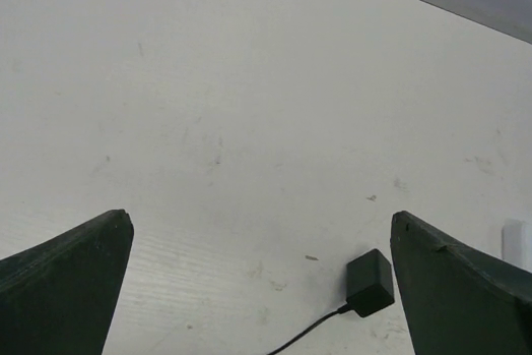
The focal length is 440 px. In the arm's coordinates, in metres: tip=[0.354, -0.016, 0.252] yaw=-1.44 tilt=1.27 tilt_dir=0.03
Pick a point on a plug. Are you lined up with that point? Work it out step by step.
Plug: at (370, 269)
Spot straight below the gripper: (175, 287)
Offset right in the image ≈ 0.157 m
Offset up in the image ≈ 0.018 m
Image right, in the arm's axes = (cos(yaw), sin(yaw)) = (cos(-1.44), sin(-1.44)) = (0.130, -0.991)
Image up, in the arm's axes = (-sin(yaw), cos(yaw)) = (0.991, 0.130)
Move = offset right · image right + offset up · image up = 0.157 · (0.130, -0.991) + 0.018 · (0.991, 0.130) = (0.038, -0.153) m
Goal = tip + move = (0.354, -0.016) + (0.038, -0.153) = (0.392, -0.169) m
Length of the move = √(0.038² + (-0.153)²) = 0.158 m
Lined up (within 0.02 m)? 0.158 ≥ 0.02, so no
